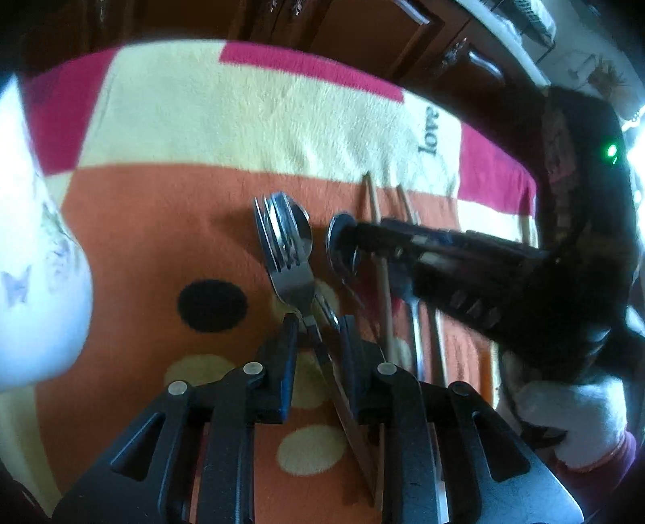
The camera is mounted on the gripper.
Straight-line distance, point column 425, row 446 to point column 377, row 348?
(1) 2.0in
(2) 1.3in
(1) 2.0in
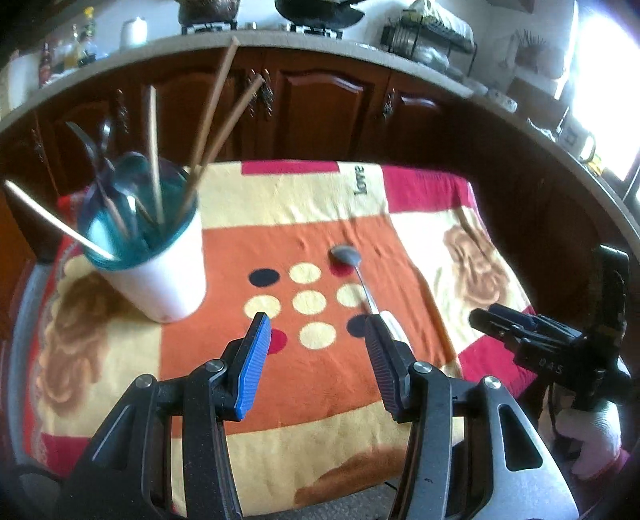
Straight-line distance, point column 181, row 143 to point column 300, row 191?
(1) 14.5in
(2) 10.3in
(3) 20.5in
(3) 20.5in
